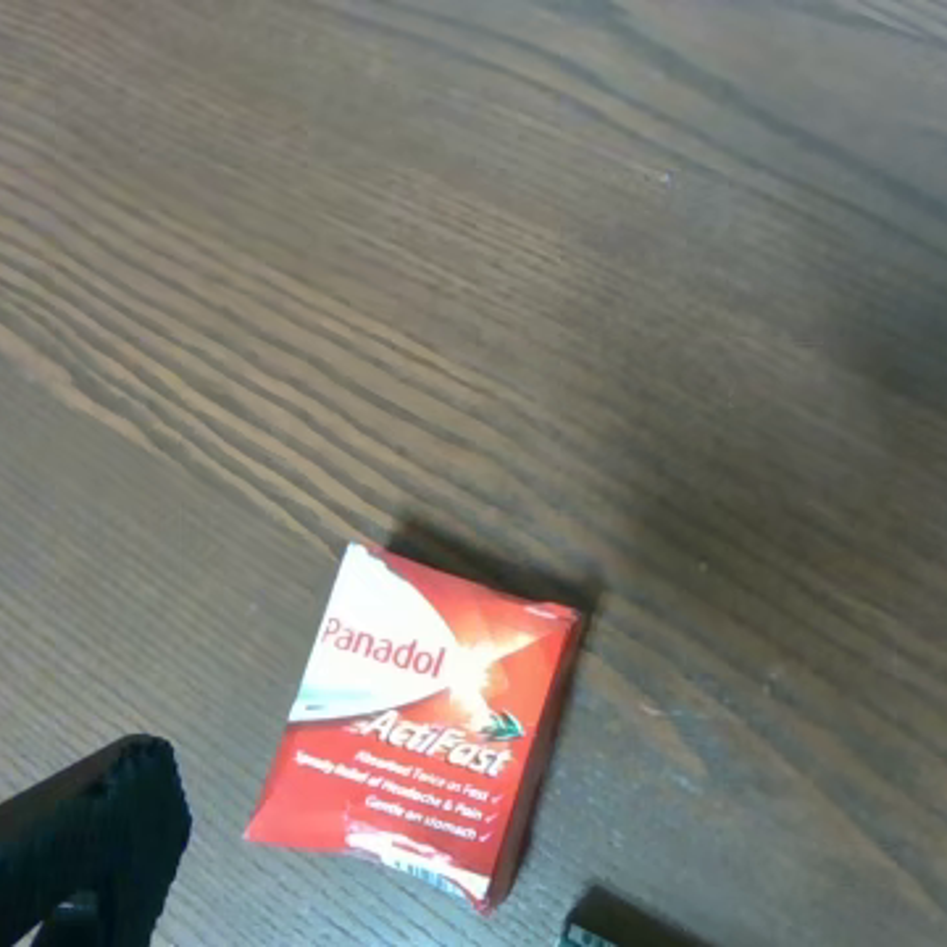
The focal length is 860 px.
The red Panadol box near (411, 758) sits 14.5 centimeters from the gripper's fingertips.
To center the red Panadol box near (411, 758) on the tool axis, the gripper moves 4.1 centimeters to the left and 9.6 centimeters down.
